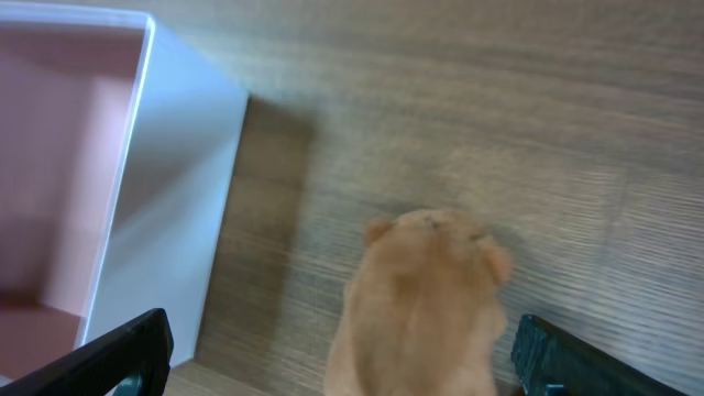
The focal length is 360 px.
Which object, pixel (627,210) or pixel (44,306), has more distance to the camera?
Of pixel (627,210) and pixel (44,306), the one with the larger depth is pixel (44,306).
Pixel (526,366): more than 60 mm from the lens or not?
Yes.
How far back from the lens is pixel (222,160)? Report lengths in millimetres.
In camera coordinates, pixel (222,160) has a depth of 233 mm.
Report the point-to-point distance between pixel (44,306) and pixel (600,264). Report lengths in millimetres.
Measured in 3D, the distance from pixel (44,306) to pixel (600,264) is 384 mm.
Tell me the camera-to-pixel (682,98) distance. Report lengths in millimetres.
Pixel (682,98) has a depth from the camera of 195 mm.
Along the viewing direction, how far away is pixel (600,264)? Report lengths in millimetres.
In this image, the depth of pixel (600,264) is roughly 195 mm.
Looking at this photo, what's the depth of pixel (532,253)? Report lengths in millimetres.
Seen from the camera, pixel (532,253) lies at a depth of 203 mm.
